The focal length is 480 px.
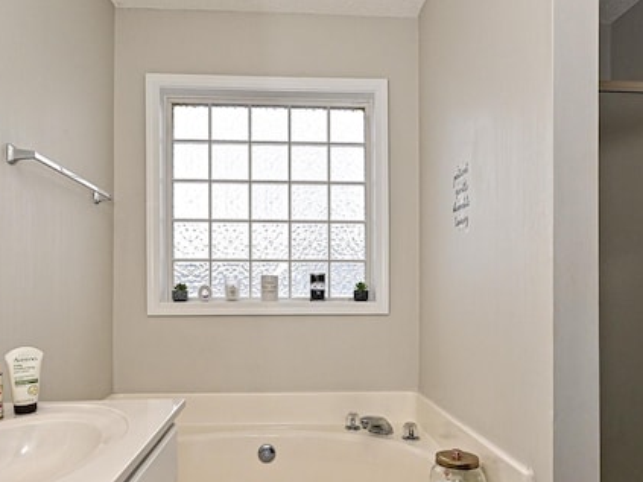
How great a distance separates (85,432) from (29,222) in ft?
2.59

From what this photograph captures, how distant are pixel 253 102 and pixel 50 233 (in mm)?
1185

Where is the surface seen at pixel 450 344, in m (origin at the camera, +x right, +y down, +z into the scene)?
(0.50, 0.41, 1.84)

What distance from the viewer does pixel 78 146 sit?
1877 mm

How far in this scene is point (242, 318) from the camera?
225cm

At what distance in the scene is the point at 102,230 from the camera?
2108mm

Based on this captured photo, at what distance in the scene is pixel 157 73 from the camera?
7.62 ft

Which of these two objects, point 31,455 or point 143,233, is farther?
point 143,233

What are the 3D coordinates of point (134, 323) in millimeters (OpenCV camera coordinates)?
(-873, 389, 2211)

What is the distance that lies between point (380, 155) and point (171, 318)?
1.26m

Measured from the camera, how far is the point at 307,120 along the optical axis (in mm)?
2479

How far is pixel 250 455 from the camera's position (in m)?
1.99

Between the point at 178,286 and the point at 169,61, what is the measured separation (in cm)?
105

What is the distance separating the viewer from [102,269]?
210cm

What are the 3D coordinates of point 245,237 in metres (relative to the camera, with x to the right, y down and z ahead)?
(-0.38, -0.01, 2.39)

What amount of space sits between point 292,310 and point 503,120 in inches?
48.9

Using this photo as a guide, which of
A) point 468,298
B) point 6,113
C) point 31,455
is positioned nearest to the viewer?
point 31,455

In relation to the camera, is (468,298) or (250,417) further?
(250,417)

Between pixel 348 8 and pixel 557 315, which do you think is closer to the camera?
pixel 557 315

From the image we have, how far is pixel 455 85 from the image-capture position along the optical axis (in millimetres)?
1887

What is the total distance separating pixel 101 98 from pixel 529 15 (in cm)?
169

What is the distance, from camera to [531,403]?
122 cm

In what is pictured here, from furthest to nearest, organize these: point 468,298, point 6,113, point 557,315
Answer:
1. point 468,298
2. point 6,113
3. point 557,315
